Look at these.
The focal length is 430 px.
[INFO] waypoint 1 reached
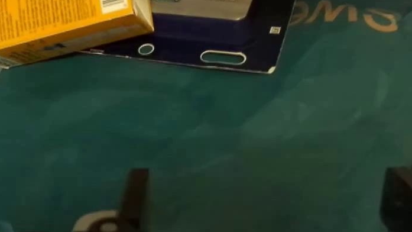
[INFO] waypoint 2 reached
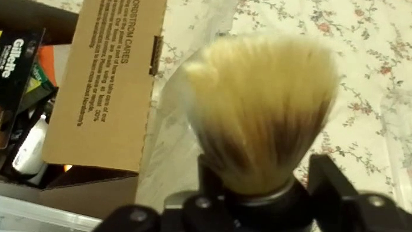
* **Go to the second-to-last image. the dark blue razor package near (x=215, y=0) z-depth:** 31.3 cm.
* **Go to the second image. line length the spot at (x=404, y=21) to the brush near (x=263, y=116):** 94.5 cm.
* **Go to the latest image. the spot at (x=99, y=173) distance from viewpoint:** 42.0 cm.
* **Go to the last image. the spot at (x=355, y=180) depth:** 72.7 cm.
